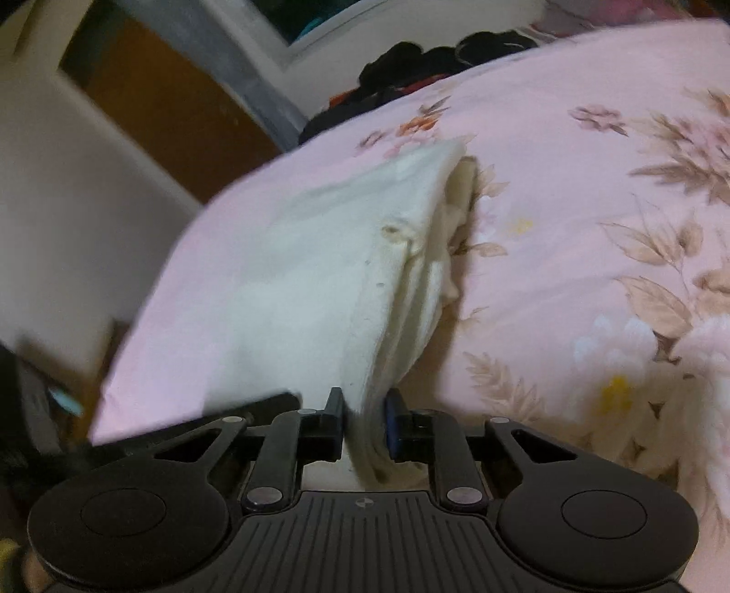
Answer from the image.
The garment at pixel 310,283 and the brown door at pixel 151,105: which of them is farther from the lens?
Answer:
The brown door is the farther one.
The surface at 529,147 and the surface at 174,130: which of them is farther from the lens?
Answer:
The surface at 174,130 is the farther one.
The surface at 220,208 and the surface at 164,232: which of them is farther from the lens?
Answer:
The surface at 164,232 is the farther one.
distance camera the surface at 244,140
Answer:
Somewhere near 1.85 m.
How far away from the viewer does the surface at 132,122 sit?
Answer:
The depth is 1.67 m.
